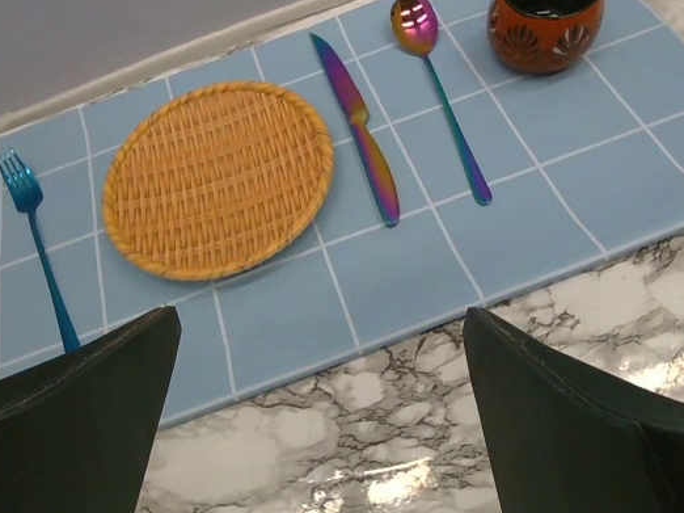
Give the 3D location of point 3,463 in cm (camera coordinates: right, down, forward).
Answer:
(-5.0, 3.0, 7.4)

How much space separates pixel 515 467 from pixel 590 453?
0.037 meters

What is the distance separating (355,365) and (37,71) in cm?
40.9

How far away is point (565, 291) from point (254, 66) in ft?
1.051

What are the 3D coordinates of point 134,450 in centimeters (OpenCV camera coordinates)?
(-4.9, 4.6, 12.0)

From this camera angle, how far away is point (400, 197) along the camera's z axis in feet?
1.212

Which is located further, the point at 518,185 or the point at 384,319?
the point at 518,185

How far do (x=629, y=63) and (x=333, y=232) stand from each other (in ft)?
0.868

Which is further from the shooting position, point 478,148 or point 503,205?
point 478,148

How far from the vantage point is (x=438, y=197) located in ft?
1.196

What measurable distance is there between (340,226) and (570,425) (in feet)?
0.953

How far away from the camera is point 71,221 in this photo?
409 millimetres

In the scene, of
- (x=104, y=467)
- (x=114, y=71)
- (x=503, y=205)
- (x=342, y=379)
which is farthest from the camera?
(x=114, y=71)

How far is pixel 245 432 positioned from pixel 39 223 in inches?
9.88

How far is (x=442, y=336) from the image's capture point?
32.0 cm

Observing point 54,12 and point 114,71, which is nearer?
point 54,12

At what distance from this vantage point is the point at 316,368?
318 millimetres

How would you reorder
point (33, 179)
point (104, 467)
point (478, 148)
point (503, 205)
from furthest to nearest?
point (33, 179), point (478, 148), point (503, 205), point (104, 467)

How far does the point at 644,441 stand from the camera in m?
0.063

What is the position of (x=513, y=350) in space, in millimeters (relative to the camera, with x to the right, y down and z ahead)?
(37, 20, 111)

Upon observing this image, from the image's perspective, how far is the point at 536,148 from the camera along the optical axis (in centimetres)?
37.0

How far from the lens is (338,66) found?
43.6 centimetres

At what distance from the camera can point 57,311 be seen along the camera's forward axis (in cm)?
37.1
